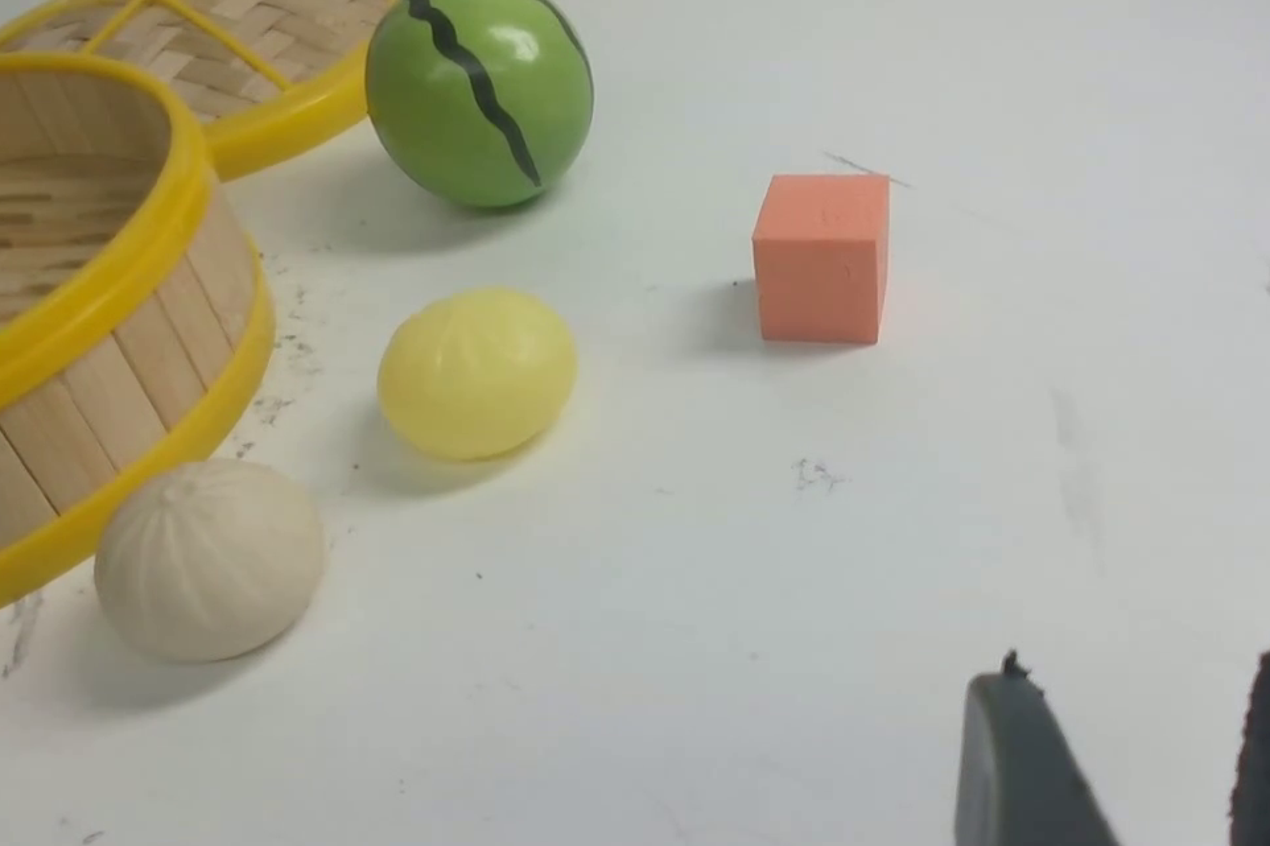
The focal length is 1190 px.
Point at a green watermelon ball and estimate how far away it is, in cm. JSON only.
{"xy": [481, 90], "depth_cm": 36.7}
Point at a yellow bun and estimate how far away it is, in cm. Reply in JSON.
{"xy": [481, 357], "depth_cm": 30.5}
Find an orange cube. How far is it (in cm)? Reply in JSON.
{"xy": [821, 231], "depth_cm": 31.7}
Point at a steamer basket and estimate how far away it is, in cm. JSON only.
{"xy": [36, 350], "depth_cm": 29.1}
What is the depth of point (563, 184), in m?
0.429
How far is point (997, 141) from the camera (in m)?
0.403
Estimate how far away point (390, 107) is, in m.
0.378
